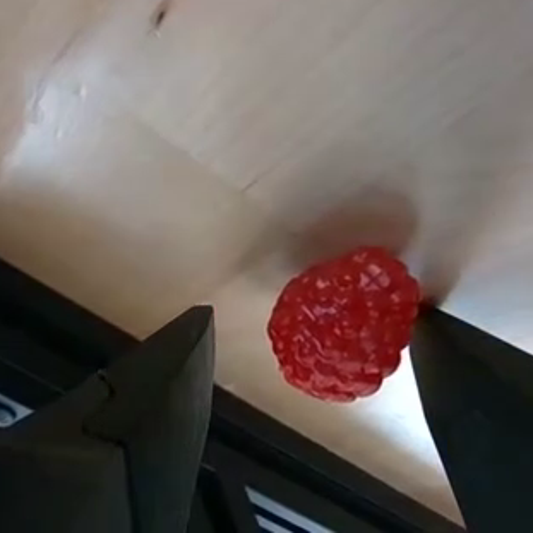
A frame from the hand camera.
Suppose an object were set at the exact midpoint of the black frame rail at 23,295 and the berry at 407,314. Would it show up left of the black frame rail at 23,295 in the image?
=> no
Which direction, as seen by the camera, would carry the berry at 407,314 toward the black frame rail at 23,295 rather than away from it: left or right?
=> left
